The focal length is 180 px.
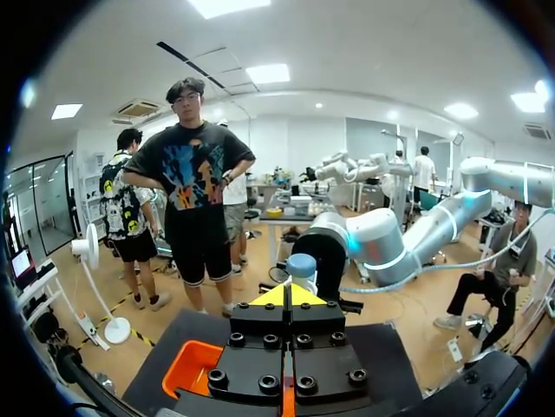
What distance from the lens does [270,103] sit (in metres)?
3.46

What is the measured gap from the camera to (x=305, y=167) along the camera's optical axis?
4.70 metres

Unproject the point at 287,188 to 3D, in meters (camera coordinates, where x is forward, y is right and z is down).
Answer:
(3.725, 0.031, -0.596)

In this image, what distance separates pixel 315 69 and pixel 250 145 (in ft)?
9.88

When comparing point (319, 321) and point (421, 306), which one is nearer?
point (319, 321)

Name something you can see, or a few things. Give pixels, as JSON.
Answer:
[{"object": "orange bin", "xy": [192, 367]}]

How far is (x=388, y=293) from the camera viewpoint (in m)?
1.57

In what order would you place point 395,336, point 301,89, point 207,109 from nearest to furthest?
point 395,336 → point 301,89 → point 207,109

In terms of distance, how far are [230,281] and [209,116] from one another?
4.25 meters

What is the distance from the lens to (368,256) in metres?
0.34

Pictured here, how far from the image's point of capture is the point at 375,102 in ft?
9.36

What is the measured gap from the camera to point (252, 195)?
376.8cm

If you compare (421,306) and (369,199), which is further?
(369,199)

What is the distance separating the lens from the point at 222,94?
2806 mm

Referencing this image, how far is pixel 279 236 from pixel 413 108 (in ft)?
12.54

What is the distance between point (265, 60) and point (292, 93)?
119.1cm

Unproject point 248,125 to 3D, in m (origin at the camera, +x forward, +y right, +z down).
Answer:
(4.535, -1.027, -2.514)

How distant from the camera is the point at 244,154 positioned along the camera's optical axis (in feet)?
3.29
